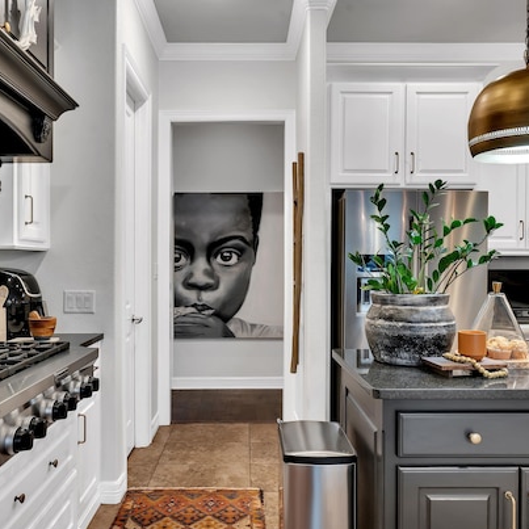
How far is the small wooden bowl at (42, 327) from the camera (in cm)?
243.4
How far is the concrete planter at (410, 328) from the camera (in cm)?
194.0
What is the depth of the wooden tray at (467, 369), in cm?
179.6
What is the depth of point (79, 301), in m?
2.844
